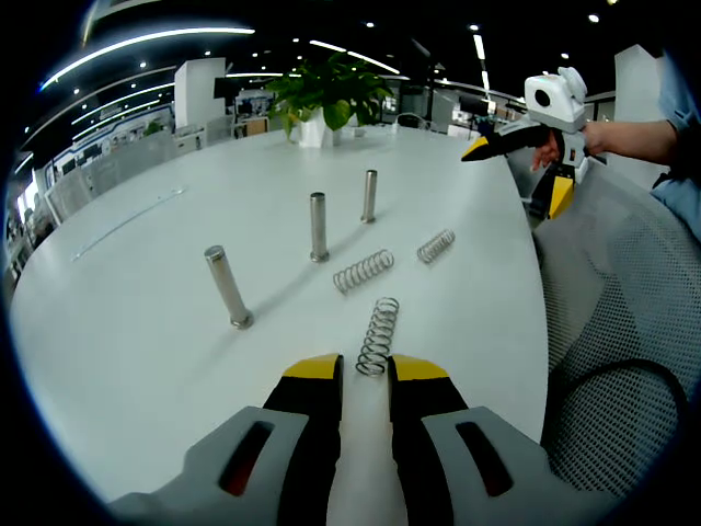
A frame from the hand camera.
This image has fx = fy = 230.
Identify the one closer to the camera: the point at [251, 398] or the point at [338, 247]. Reply in plain English. The point at [251, 398] is closest.
Identify the one closer to the camera: the point at [344, 203] or the point at [191, 331]. Reply in plain English. The point at [191, 331] is closest.
Identify the one closer to the camera: the point at [455, 238] or the point at [356, 422]. Reply in plain English. The point at [356, 422] is closest.
